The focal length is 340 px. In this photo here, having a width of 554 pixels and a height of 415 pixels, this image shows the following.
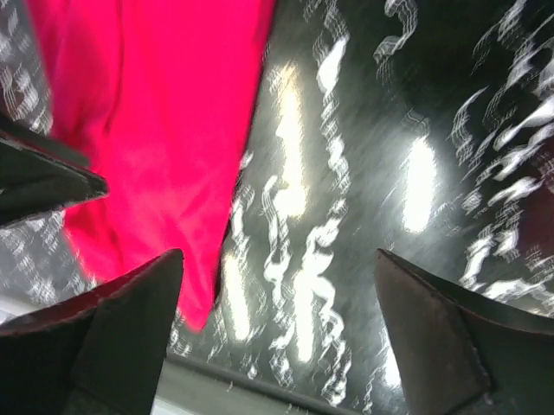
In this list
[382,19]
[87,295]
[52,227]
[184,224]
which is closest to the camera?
[87,295]

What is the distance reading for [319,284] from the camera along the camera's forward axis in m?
0.306

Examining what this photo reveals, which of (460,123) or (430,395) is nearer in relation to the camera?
(430,395)

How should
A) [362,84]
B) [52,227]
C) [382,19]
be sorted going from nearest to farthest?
[382,19]
[362,84]
[52,227]

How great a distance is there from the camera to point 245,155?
0.268m

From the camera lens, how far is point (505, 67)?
178mm

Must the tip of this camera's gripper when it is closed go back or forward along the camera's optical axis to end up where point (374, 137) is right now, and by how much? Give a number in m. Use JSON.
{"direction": "forward", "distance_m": 0.073}

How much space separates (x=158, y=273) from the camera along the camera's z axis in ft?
0.393

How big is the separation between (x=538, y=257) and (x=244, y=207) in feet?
0.711

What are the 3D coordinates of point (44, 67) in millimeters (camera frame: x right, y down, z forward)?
(-213, -130, 302)

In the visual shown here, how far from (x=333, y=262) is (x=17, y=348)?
0.248 metres

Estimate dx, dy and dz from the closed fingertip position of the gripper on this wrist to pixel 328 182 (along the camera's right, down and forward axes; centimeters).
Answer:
(3.7, -4.0, 10.3)

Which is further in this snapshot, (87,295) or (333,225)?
(333,225)

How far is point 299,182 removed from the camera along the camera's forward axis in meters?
0.261

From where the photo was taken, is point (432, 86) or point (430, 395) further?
point (432, 86)

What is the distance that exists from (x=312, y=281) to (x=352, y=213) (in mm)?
84

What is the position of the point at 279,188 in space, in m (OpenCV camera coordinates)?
(-0.001, -0.018, 0.271)

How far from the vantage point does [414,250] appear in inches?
9.92

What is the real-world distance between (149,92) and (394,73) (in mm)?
185

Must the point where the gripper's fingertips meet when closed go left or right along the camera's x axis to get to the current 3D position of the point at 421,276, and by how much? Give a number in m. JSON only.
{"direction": "right", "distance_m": 0.046}

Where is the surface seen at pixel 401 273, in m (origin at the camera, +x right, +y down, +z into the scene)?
(0.042, 0.022, 0.116)

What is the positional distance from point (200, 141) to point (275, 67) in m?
0.088

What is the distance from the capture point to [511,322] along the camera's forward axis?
70mm

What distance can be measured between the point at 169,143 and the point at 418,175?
0.197 metres

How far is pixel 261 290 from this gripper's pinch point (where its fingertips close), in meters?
0.200

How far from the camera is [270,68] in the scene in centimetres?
22.6

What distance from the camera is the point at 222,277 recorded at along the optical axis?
35.4cm
